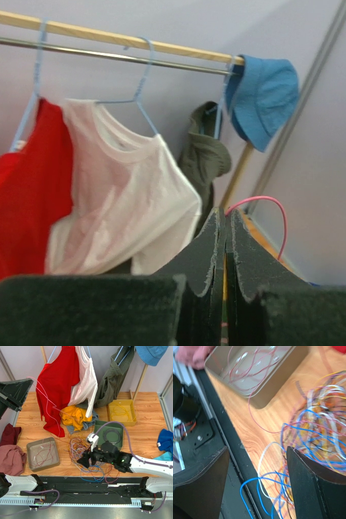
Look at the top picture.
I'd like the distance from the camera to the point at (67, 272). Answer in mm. 712 millimeters.
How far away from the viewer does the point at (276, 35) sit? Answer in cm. 86.8 centimeters.
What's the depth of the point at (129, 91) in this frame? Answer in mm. 792 millimeters.
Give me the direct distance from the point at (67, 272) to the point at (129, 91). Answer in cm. 41.4 centimeters.
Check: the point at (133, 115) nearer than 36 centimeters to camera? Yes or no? No.
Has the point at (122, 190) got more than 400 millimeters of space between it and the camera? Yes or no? Yes.
